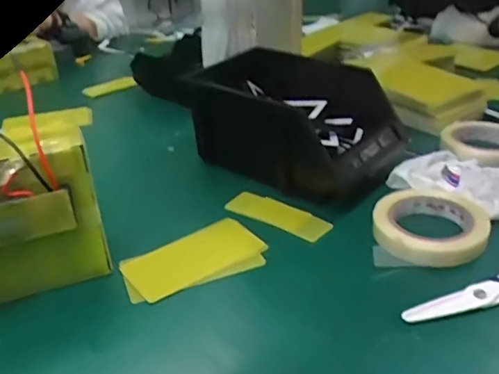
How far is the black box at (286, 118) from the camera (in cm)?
66.4
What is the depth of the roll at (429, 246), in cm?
54.7
